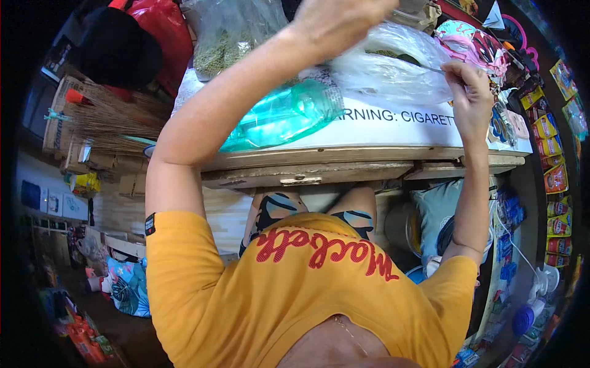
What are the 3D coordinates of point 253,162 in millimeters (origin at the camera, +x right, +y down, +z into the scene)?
(-91, -36, 319)

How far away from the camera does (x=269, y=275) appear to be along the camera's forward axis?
19.8cm

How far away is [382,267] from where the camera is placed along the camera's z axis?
0.819 feet

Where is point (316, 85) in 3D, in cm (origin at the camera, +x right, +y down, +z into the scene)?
(1.9, -16.4, 28.6)

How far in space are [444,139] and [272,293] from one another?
0.357 meters

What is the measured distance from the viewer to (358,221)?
57.8 cm

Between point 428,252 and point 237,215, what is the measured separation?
3.127 feet

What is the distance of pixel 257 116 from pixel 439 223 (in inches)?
24.07

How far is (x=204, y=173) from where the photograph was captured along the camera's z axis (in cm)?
35.6

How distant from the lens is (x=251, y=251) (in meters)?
0.239

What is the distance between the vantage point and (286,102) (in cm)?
27.4

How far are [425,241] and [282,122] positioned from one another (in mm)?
590

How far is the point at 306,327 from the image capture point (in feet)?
0.464

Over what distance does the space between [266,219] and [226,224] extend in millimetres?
563

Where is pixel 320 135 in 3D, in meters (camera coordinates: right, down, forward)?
(0.022, -0.070, 0.273)

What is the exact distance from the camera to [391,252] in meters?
0.945

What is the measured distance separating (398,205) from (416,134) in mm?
828

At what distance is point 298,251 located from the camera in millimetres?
241
